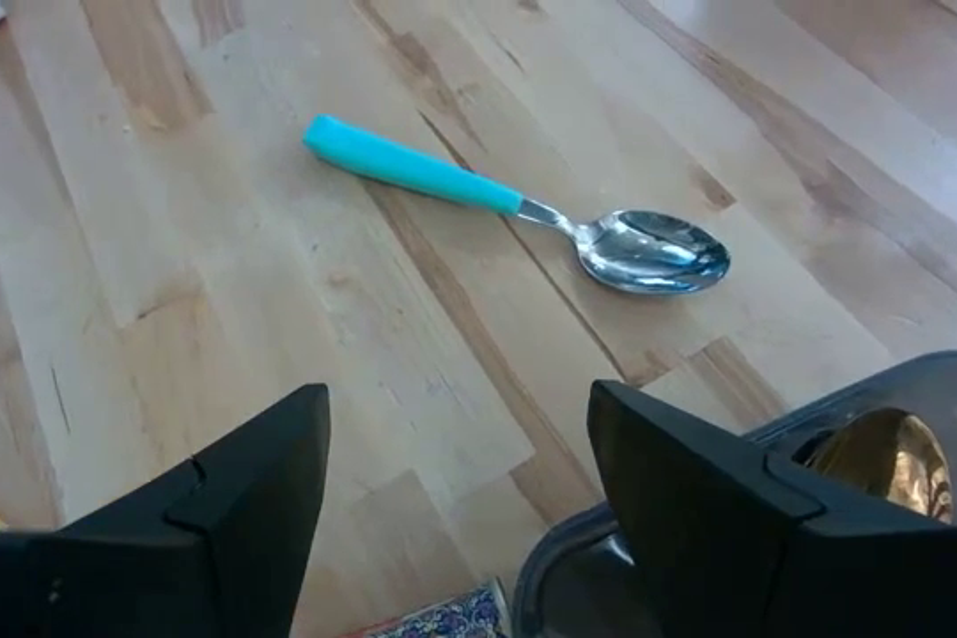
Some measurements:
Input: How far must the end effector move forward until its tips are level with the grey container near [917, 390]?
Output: Approx. 0.027 m.
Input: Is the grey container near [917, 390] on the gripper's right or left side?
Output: From what I can see, right.
